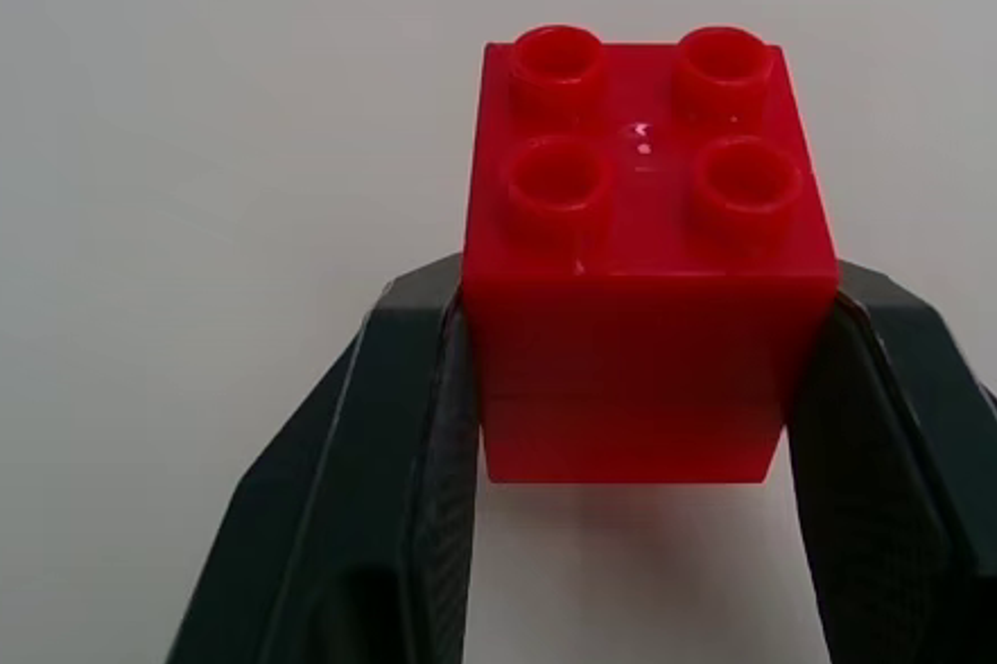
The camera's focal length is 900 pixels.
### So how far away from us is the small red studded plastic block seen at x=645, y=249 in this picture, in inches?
The camera is 3.0 inches from the small red studded plastic block seen at x=645, y=249.

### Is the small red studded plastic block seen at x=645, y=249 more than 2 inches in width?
No

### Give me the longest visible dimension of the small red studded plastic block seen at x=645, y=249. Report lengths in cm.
It's about 4.7 centimetres long.

